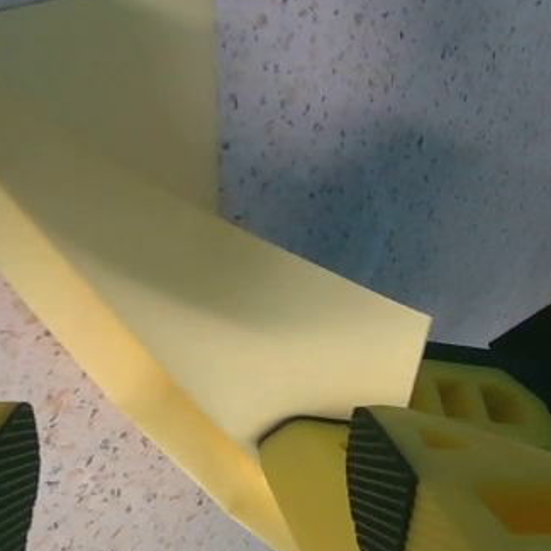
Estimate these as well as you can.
Input: Should the hand be moved left or right to match up with the yellow paper seen at (112, 217)?
Output: Easy: left.
Input: what depth is the yellow paper seen at (112, 217) at
No need to be exact.
Output: Estimated at 128 mm.
